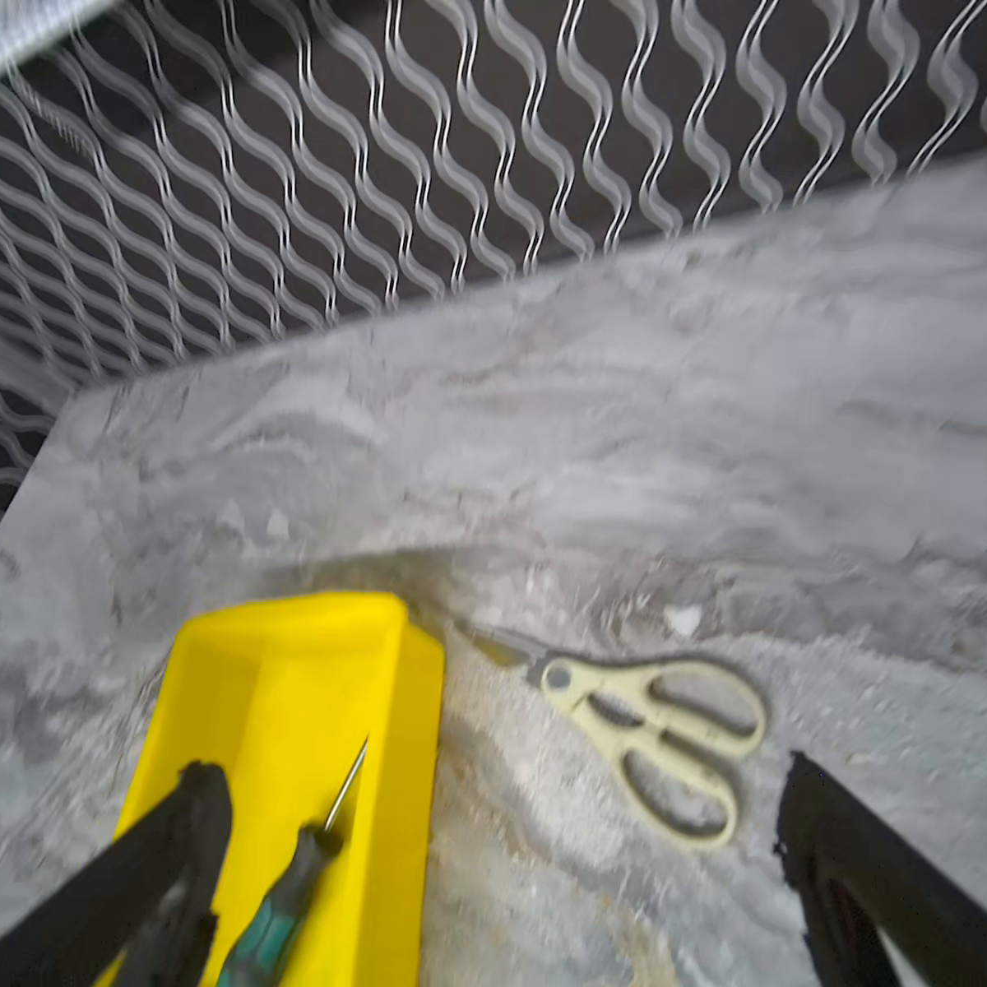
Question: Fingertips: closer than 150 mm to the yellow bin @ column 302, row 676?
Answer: Nope

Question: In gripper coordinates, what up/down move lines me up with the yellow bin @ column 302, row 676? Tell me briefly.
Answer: You'd move 219 mm down.

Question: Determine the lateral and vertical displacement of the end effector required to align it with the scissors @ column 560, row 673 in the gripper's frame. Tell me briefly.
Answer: It's 32 mm right and 159 mm down.

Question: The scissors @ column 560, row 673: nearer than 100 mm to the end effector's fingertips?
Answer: Nope

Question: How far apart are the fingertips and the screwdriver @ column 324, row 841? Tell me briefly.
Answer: It measures 306 mm.

